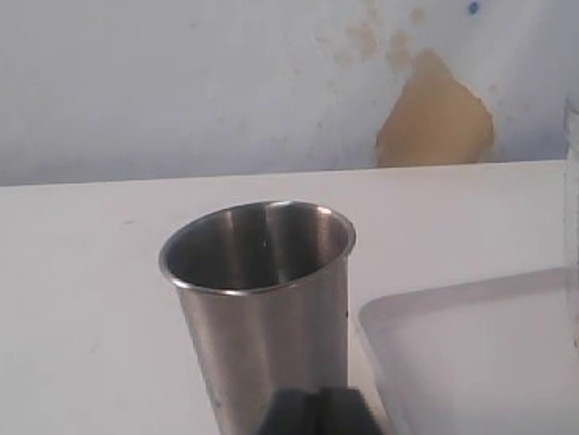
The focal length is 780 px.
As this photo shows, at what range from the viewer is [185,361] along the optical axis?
1.502 feet

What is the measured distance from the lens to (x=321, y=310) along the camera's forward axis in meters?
0.322

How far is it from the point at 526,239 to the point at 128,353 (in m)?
0.291

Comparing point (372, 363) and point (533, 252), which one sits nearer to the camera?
point (372, 363)

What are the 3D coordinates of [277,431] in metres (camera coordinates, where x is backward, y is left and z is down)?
(-0.099, 0.002, 0.027)

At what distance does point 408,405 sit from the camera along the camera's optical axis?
407 mm

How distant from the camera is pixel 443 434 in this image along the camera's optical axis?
38.7 cm

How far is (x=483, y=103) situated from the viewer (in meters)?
0.708

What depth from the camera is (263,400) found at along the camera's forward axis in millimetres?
331

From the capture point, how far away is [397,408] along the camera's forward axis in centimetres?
39.3

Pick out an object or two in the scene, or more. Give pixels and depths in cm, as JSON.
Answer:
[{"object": "steel tumbler", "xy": [260, 315], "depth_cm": 30.5}, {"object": "tray", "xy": [495, 404], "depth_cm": 40.4}]

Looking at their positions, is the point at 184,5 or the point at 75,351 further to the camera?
the point at 184,5

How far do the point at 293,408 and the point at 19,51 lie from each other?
663mm

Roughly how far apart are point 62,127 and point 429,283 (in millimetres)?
397

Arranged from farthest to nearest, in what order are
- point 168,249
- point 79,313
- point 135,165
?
1. point 135,165
2. point 79,313
3. point 168,249

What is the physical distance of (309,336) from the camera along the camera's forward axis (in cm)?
32.1

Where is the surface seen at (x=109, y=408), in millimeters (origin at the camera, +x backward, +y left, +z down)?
(-425, 97, 104)

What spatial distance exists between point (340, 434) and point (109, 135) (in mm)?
670
